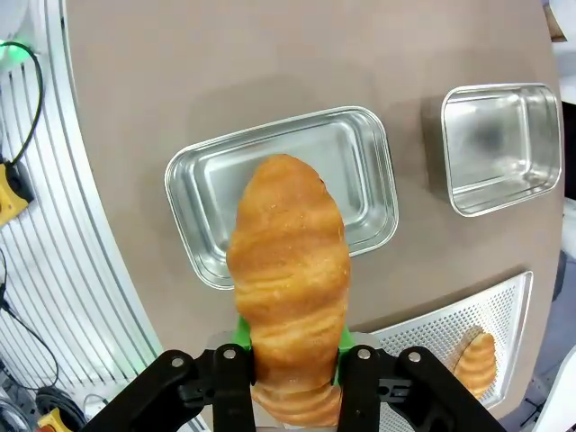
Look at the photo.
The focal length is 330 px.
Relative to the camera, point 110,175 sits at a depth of 29.2 centimeters.
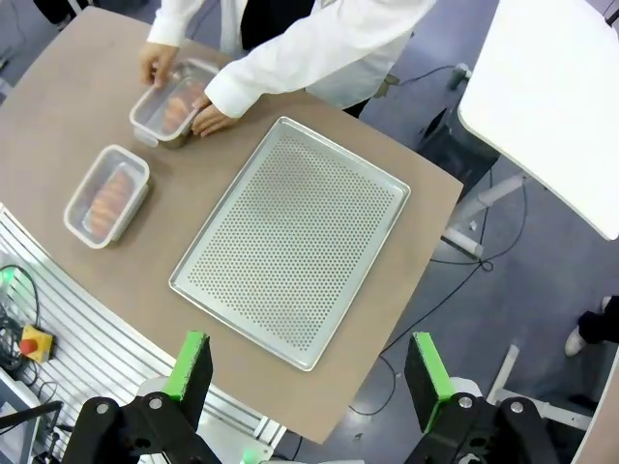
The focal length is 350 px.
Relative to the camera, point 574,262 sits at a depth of 162.6 centimeters.
